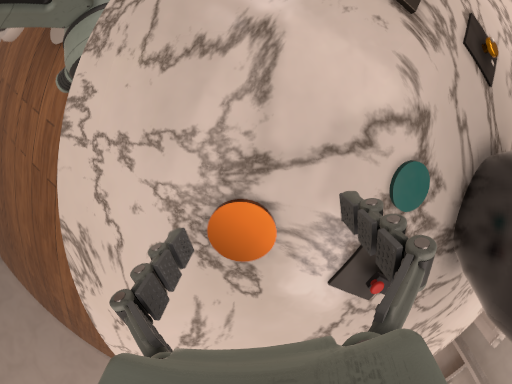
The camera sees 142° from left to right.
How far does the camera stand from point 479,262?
0.158 m

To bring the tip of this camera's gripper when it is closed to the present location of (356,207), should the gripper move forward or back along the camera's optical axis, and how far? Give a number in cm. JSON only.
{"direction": "back", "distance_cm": 3.1}

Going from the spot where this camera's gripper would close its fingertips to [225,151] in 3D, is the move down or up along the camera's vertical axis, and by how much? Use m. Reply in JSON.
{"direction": "up", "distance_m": 0.066}

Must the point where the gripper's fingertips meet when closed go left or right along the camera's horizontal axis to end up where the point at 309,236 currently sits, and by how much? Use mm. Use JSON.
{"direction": "right", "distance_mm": 61}

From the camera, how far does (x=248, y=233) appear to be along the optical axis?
0.760ft

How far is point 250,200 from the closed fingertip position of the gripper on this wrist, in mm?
81

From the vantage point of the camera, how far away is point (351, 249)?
0.250 m

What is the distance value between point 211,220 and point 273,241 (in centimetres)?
7.5

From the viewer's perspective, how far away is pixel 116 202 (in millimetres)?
234

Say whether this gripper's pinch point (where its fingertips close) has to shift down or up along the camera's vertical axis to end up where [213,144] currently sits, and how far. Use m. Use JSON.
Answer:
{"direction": "up", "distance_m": 0.074}

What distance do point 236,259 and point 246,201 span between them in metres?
0.077

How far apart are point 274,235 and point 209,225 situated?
0.075 m

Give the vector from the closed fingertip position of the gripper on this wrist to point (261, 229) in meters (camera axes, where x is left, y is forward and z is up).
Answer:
(-0.001, 0.082, -0.018)

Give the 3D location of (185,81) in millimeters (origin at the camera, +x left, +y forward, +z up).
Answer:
(74, 187, 116)

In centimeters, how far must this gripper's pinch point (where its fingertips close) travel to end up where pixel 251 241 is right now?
9.4

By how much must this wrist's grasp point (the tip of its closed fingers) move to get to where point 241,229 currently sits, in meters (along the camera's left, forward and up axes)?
(0.021, 0.082, -0.018)

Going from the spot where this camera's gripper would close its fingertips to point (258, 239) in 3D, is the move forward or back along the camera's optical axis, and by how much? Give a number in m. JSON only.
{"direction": "forward", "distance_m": 0.086}

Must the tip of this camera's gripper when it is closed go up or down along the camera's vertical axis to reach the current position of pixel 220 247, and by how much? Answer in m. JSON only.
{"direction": "down", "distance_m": 0.042}

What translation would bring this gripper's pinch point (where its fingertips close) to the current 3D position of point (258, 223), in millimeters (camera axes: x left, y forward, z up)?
(2, 79, -11)

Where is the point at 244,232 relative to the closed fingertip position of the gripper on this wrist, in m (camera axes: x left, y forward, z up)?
(0.018, 0.084, -0.022)
